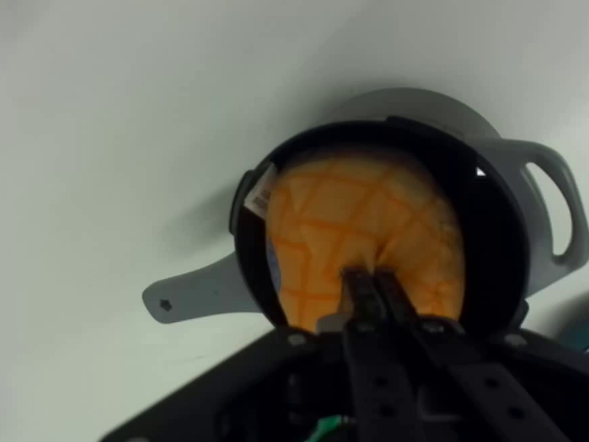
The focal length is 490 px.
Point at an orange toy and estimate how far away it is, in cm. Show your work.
Pixel: (360, 212)
Edges: (271, 243), (459, 227)
Apparent size = sqrt((459 - 271)^2 + (243 - 227)^2) = 189 px
Actual size ≈ 6.7 cm
Distance = focal length * actual size / apparent size = 490 * 6.7 / 189 = 17.4 cm
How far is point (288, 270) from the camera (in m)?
0.179
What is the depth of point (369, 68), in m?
0.243
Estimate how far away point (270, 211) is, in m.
0.194
